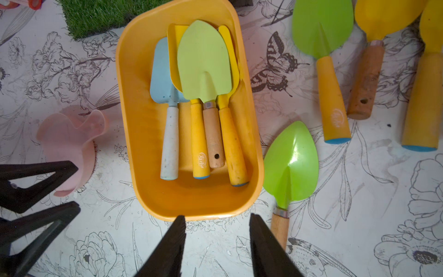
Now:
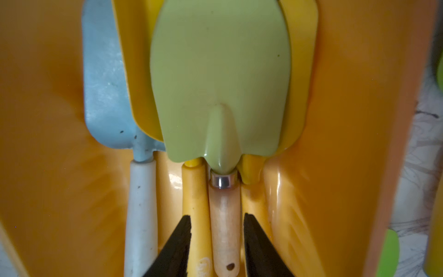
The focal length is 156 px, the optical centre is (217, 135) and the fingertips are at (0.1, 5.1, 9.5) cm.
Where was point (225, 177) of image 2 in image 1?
[208, 102]
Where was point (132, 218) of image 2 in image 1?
[166, 131]
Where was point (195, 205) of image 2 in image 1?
[196, 122]
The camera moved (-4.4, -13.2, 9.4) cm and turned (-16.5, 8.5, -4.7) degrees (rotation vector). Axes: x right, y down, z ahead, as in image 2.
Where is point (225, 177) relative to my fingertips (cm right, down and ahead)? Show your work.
Match in image 1: (208, 102)
Lens distortion: small
With the camera's turn undone = (208, 102) rotated by (16.5, -8.5, 4.7) degrees = (187, 47)
Disparity in y = 47 - 177 = -130 px
Pixels from centre = 47 - 135 = -88 px
Depth = (focal length * move down - pixels from centre * move ahead) / disparity = (156 * (-13.2) - (-88) * 9.4) / (-130) = (-2059.2 - (-827.2)) / (-130) = -1232 / (-130) = 9.5 cm
Right of the camera ~ 0.5 cm
Down from the camera ~ 2.3 cm
Offset = (right, down, depth) - fingertips = (0.5, 2.3, 9.5) - (0.1, 5.1, 9.5) = (0.4, -2.8, 0.0) cm
Between the fingers? no
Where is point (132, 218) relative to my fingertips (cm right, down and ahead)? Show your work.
Match in image 1: (166, 131)
Lens distortion: small
With the camera's turn undone = (166, 131) rotated by (16.5, -8.5, 4.7) degrees = (137, 77)
Disparity in y = 77 - 218 = -141 px
Pixels from centre = 77 - 135 = -58 px
Depth = (focal length * move down - pixels from centre * move ahead) / disparity = (156 * (-13.2) - (-58) * 9.4) / (-141) = (-2059.2 - (-545.2)) / (-141) = -1514 / (-141) = 10.7 cm
Right of the camera ~ -5.8 cm
Down from the camera ~ 5.3 cm
Offset = (right, down, depth) - fingertips = (-5.8, 5.3, 10.7) - (0.1, 5.1, 9.5) = (-5.9, 0.2, 1.2) cm
Between the fingers? no
